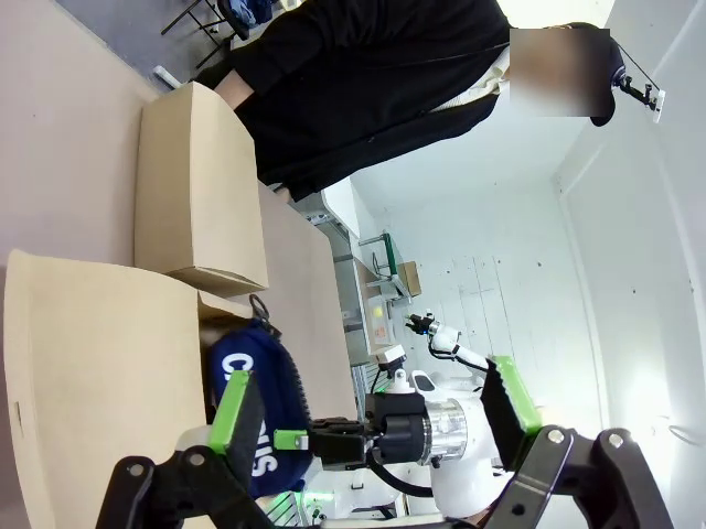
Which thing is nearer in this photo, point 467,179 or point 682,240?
point 682,240

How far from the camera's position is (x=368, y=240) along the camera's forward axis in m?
2.297

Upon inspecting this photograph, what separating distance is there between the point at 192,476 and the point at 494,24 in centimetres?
86.9

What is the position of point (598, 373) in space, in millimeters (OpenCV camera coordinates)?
(2114, 884, 2916)

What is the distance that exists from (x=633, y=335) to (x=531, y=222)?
4.604 feet

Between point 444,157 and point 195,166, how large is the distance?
2901 mm

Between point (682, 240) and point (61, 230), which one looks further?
point (682, 240)

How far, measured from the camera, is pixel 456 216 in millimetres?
3527

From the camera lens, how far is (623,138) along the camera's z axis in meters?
2.294

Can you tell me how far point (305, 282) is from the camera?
0.978 m

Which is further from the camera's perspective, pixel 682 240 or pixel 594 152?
pixel 594 152

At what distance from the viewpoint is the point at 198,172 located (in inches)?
16.33

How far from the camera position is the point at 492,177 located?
334.7 centimetres

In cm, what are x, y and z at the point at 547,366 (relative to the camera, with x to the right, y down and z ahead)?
(165.0, 81.4, 304.9)

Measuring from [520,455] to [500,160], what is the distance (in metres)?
3.395

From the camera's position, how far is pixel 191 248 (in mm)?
386

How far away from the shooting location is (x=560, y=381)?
2988 mm
